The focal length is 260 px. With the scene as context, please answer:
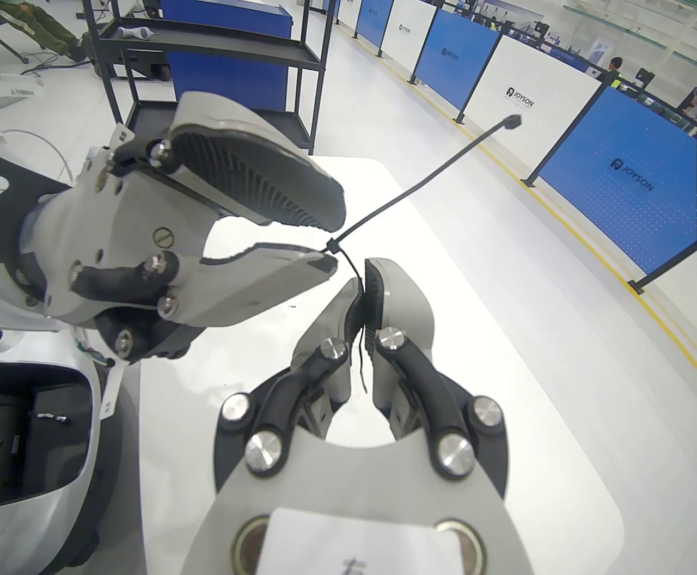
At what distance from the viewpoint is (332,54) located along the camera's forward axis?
3.847 meters

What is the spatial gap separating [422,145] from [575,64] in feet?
5.225

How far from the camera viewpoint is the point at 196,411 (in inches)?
12.03

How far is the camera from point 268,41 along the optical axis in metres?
1.123

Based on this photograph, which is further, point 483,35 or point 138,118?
point 483,35

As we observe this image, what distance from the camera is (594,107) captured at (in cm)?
223.8

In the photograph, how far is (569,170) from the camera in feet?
8.225

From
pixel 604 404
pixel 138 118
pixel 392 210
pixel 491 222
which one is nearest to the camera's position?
pixel 392 210

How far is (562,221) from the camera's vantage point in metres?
2.594

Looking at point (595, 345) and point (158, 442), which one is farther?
point (595, 345)

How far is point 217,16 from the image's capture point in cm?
116.9

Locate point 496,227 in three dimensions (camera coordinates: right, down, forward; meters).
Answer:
(1.126, -0.405, 2.176)

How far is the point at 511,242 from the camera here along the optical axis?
2097 millimetres

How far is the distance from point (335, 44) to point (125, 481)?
5849 millimetres

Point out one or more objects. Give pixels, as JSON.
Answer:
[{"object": "zip tie", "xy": [427, 181]}]

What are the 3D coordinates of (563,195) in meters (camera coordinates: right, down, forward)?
(2.026, -0.808, 2.594)

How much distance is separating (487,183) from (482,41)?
200.5 centimetres

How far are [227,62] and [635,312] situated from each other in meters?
3.220
